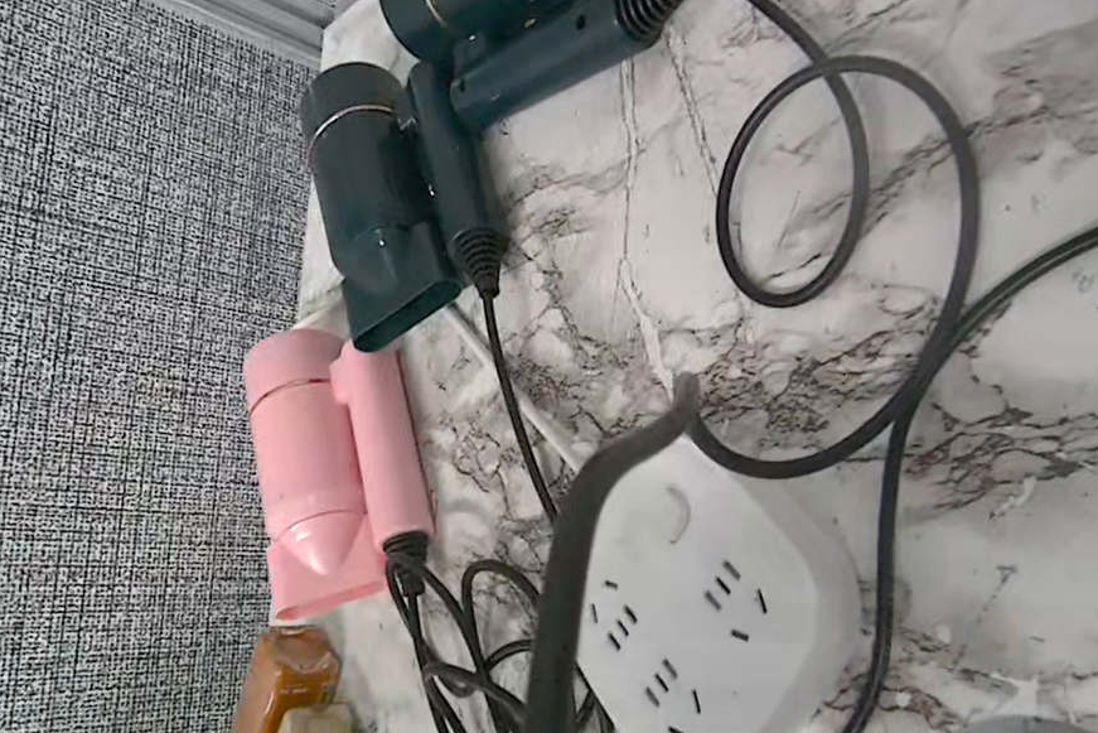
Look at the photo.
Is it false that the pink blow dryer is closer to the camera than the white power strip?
Yes.

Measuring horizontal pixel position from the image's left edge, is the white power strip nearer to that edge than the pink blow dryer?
No.

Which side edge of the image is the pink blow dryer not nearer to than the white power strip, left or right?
Right.

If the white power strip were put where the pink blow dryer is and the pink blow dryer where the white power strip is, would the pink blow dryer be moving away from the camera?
No.

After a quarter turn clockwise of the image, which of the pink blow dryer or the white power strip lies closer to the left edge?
The white power strip.

